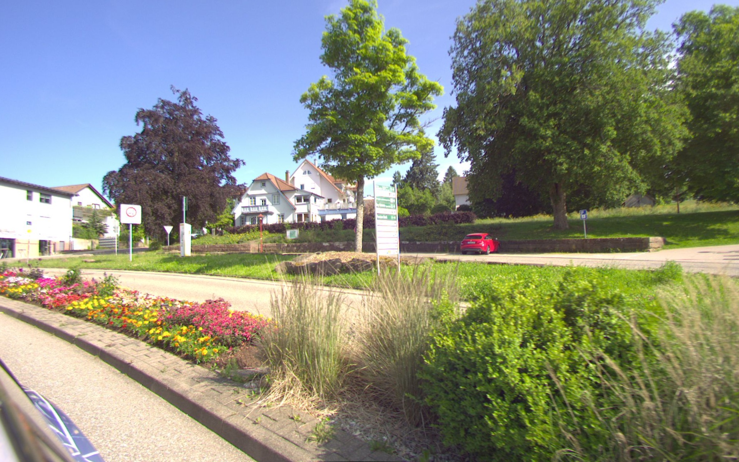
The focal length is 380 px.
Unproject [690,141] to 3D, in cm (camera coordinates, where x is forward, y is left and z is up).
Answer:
(2716, -2312, 604)

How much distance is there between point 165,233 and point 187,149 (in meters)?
9.62

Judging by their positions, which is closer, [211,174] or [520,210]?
[211,174]

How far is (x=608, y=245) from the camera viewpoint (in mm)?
24614

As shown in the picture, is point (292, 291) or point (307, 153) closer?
point (292, 291)

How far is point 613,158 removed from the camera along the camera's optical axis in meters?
23.5

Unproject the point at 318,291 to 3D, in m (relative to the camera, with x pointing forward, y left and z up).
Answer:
(10.64, 1.24, -1.66)

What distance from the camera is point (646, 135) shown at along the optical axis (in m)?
23.2

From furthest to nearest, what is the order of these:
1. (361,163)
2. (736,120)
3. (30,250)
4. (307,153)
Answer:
1. (30,250)
2. (736,120)
3. (307,153)
4. (361,163)

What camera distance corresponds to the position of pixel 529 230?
3057 centimetres

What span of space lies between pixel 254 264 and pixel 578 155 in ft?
70.1

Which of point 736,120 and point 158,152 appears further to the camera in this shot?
point 158,152

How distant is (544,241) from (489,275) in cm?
2020

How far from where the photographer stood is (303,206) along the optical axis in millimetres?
55213

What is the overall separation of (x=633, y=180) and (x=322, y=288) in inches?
953

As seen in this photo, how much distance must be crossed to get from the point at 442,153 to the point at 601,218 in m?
15.3

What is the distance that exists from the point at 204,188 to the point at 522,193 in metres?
40.7

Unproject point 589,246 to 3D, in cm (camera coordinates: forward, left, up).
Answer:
(2531, -1487, -112)

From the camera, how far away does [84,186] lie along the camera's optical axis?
7530cm

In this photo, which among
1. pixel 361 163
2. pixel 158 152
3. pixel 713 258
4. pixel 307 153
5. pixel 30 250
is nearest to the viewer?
pixel 361 163

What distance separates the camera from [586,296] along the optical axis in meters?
7.09

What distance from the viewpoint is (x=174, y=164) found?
142 feet

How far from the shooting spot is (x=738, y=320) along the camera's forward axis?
5.41 metres
